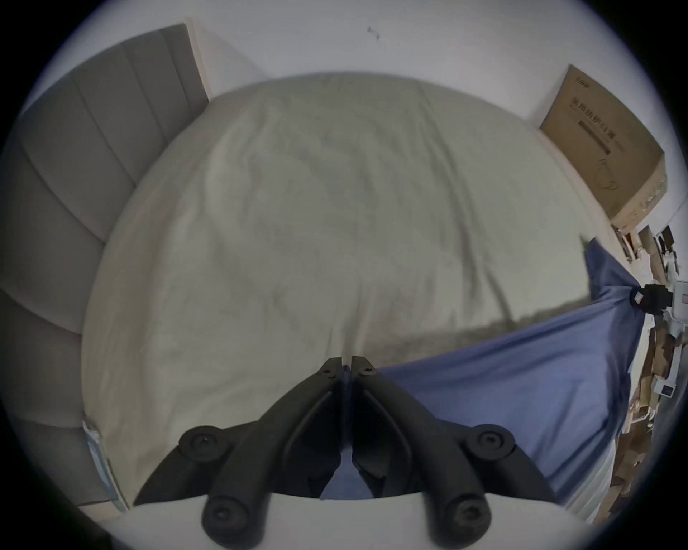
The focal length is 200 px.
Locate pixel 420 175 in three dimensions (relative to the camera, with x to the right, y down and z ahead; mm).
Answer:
(94, -124, 221)

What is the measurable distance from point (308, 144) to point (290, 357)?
0.263 metres

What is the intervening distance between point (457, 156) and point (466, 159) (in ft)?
0.050

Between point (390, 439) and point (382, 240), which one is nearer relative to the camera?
point (390, 439)

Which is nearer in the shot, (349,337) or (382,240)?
(349,337)

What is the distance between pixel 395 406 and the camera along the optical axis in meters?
0.063

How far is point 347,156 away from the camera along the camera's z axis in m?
0.230

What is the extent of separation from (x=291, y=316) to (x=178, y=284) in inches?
5.03

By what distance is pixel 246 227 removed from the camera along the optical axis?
0.610ft

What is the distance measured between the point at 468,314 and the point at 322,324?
0.126m

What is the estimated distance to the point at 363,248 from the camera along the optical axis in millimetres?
179

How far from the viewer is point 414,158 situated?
0.235m

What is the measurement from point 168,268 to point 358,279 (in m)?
0.203

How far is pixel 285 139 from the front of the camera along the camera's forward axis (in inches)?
9.82

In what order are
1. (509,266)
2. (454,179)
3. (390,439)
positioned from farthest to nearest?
(454,179) → (509,266) → (390,439)

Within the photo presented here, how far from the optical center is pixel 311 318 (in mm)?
155

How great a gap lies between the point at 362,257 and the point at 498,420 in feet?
0.675

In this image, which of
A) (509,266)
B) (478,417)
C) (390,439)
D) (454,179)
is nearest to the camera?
(390,439)

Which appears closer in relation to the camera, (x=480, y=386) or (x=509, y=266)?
(x=480, y=386)

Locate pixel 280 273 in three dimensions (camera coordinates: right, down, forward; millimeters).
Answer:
(-55, -2, 168)

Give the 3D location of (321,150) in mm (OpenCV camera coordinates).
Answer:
(-29, -164, 235)

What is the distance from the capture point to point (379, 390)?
7.4 centimetres

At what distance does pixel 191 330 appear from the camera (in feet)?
0.479
